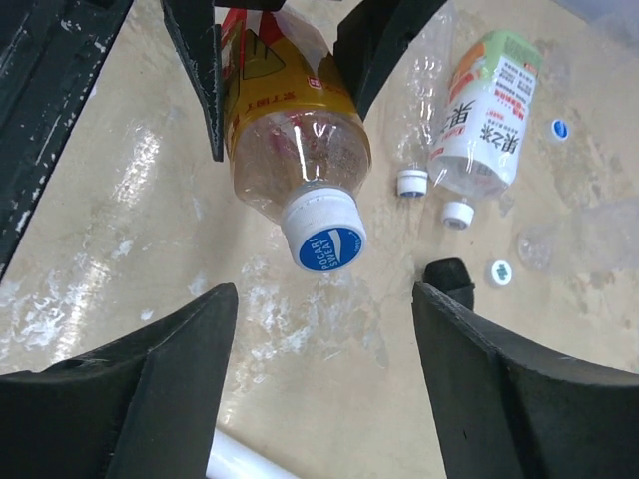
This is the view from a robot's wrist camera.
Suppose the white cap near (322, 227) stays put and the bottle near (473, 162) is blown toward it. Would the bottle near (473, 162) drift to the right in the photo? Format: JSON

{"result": "no"}

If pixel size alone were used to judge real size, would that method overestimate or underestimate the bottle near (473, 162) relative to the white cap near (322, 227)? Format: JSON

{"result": "underestimate"}

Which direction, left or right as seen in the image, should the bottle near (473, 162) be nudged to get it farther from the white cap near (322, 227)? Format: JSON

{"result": "right"}

